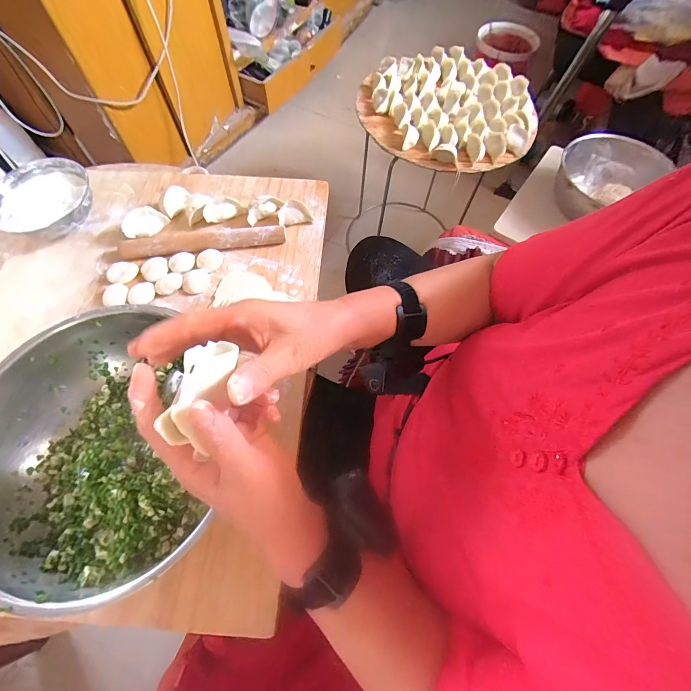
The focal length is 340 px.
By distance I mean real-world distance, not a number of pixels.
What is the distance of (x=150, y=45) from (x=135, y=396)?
1181 millimetres

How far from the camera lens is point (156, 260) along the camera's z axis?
1.684ft

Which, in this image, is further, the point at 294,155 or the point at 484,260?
the point at 294,155

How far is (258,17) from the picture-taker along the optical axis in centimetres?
124.7

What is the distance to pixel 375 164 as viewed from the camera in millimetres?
1294

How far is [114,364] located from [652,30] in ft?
4.988

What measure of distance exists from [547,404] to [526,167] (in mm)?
1391

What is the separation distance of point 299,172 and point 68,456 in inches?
62.23

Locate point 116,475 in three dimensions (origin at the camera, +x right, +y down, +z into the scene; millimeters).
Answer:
(-219, 125, 324)

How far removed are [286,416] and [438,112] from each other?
801 millimetres

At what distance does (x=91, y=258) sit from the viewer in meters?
0.548

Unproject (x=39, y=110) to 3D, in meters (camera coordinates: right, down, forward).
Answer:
(-0.881, -0.676, 0.973)

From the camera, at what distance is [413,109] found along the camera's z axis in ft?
2.491

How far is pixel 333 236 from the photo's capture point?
1225mm

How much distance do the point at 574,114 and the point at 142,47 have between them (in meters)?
1.485

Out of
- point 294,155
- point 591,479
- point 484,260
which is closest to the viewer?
point 591,479

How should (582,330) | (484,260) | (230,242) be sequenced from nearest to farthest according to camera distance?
(582,330)
(484,260)
(230,242)

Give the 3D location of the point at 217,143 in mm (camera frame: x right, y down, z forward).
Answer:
(-514, -812, 1362)

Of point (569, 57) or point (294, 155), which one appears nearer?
point (569, 57)

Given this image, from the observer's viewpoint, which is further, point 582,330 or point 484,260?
point 484,260

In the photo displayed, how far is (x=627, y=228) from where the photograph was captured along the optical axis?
0.217m

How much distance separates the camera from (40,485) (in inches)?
14.87

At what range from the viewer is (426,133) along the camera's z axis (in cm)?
73.7
